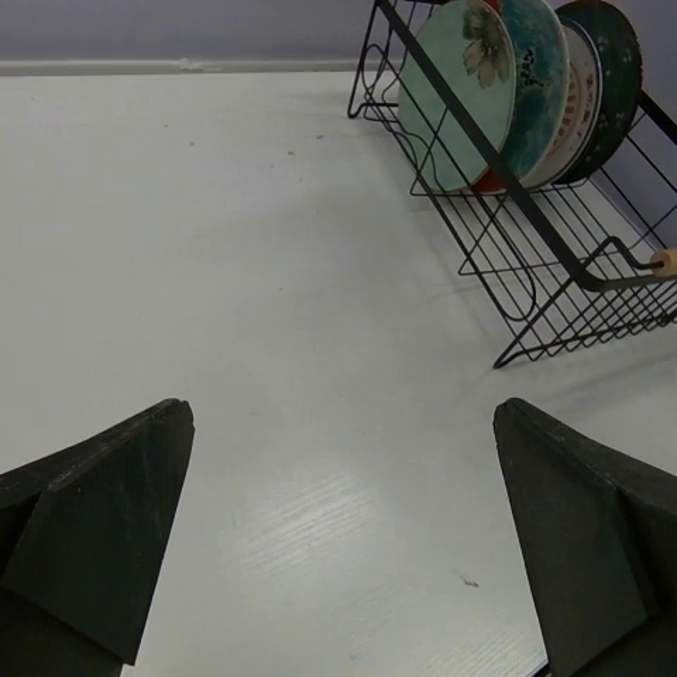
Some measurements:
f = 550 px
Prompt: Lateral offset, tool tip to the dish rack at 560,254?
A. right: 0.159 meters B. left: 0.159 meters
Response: A

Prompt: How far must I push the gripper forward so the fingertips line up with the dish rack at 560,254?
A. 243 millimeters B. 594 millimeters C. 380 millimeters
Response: A

